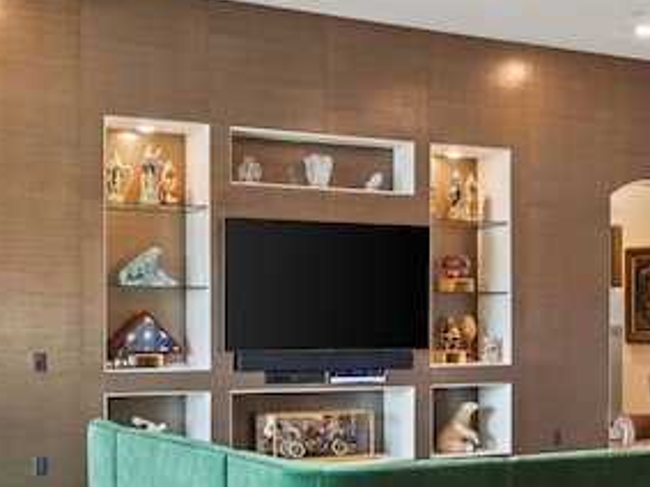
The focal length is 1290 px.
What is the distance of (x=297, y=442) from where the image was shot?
846 centimetres

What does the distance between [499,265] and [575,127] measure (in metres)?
1.25

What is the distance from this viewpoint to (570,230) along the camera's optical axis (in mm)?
9631

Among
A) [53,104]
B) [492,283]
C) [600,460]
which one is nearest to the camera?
[600,460]

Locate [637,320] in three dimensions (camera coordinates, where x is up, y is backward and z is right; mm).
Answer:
(-698, -11551, 2851)

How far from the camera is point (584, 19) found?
876 centimetres

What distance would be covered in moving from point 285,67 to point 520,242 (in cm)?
218

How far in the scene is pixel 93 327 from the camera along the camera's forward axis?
7.84 metres

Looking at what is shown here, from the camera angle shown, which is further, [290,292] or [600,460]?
[290,292]

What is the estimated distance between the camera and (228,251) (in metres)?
8.22

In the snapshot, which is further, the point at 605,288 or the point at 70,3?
the point at 605,288

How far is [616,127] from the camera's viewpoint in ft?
32.5

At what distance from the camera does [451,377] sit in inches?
357

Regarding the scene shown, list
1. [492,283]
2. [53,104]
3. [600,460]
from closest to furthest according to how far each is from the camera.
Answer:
[600,460] → [53,104] → [492,283]

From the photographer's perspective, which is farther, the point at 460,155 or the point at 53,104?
the point at 460,155

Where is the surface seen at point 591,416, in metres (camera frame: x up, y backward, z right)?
(-1.32, -9.60, 2.02)

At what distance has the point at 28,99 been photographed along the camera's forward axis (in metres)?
7.77

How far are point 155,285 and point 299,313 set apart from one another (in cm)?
95

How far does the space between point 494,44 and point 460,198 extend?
1.15m

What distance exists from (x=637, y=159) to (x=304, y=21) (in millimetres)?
2971

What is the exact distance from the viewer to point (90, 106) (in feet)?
26.1

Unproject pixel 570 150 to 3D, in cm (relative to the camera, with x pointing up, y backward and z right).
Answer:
(71, -970, 186)

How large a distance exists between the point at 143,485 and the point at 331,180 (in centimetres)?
378
